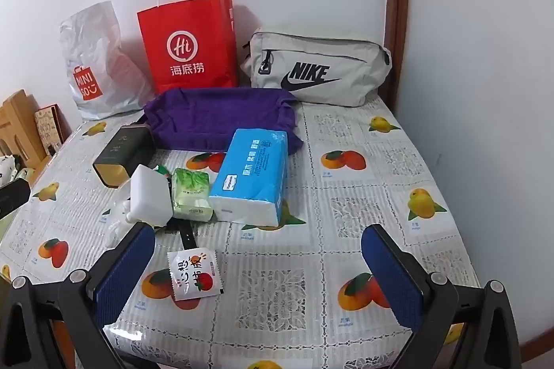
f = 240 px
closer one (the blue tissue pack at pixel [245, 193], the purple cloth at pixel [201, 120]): The blue tissue pack
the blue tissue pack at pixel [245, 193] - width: 9.1 cm
